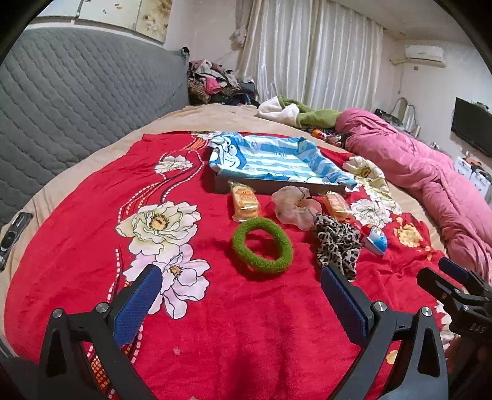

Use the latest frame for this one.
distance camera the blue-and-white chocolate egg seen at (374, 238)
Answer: Approximately 225 mm.
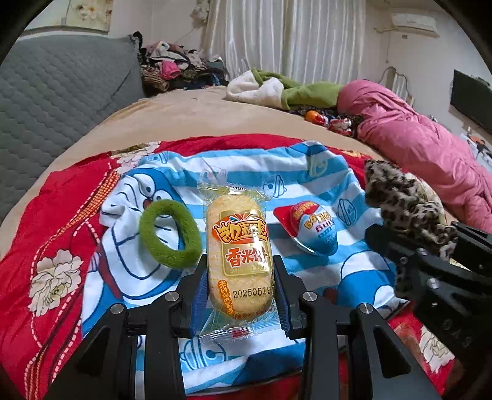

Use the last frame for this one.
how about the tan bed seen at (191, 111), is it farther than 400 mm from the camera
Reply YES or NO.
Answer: YES
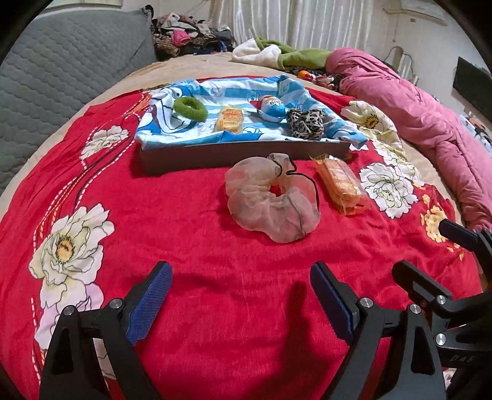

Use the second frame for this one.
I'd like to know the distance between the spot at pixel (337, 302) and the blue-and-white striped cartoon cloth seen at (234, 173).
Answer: About 196 mm apart.
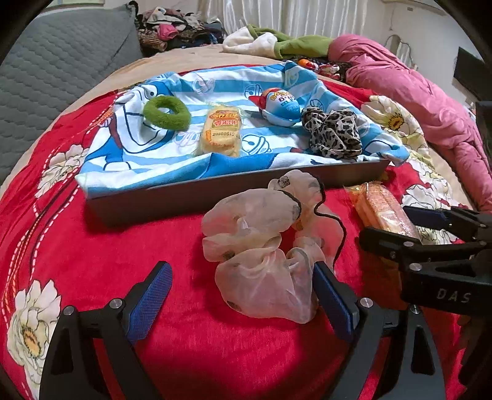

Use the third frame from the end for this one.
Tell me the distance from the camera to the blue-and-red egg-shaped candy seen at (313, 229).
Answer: Its depth is about 171 mm.
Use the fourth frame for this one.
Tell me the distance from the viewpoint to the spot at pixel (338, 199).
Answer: Depth: 159 mm.
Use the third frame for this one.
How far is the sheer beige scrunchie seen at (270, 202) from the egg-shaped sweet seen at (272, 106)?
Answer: That's roughly 215 mm.
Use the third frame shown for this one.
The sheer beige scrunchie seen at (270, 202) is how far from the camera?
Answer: Around 159 mm.
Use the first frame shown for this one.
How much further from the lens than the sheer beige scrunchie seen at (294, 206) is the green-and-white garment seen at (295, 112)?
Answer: Just about 285 mm.
